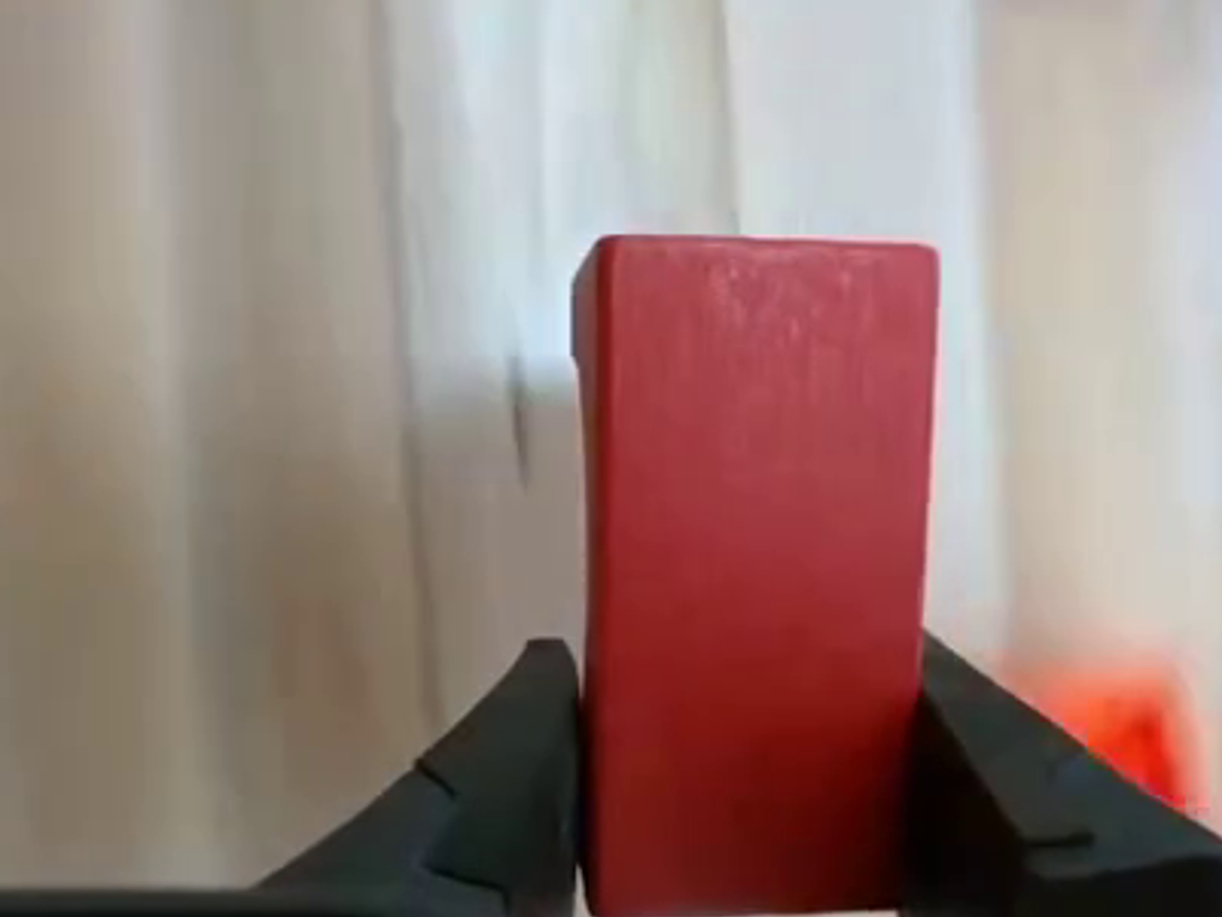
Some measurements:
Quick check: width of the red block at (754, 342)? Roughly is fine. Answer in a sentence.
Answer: I'd put it at 3 centimetres.
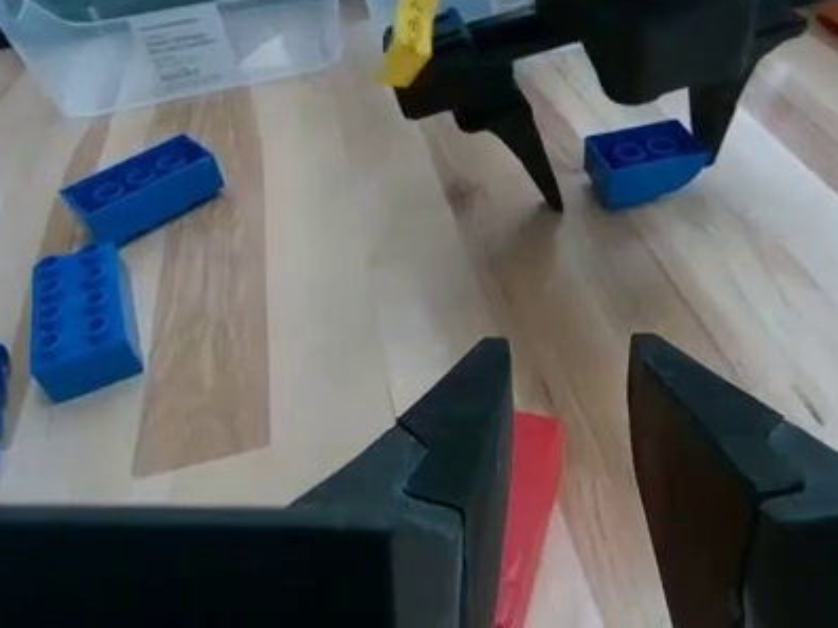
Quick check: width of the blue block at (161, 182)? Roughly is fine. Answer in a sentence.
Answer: I'd put it at 3 centimetres.
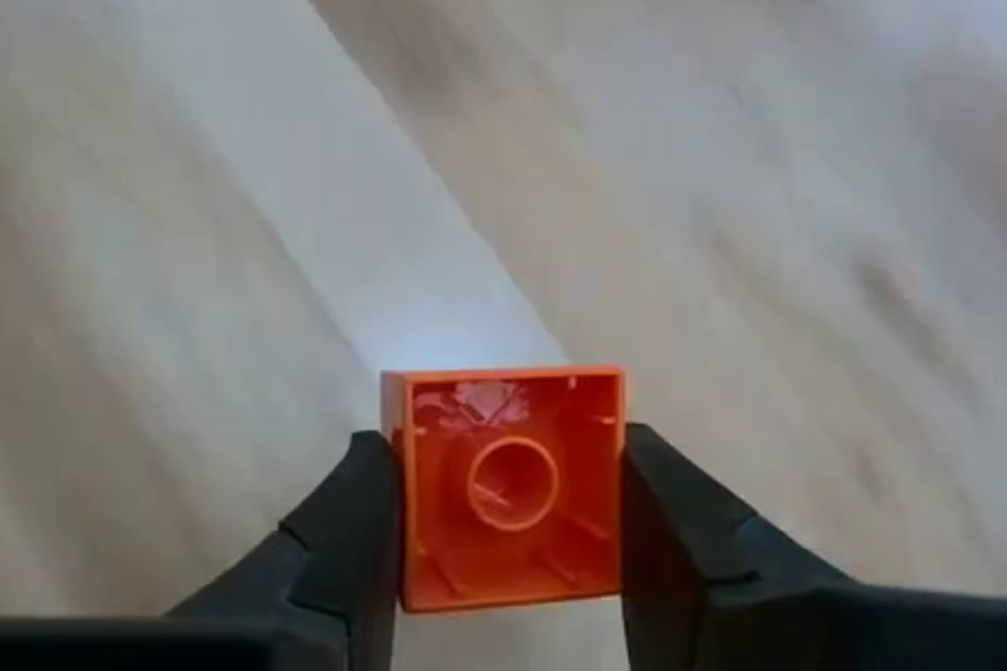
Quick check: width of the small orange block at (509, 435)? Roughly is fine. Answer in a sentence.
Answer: I'd put it at 3 centimetres.
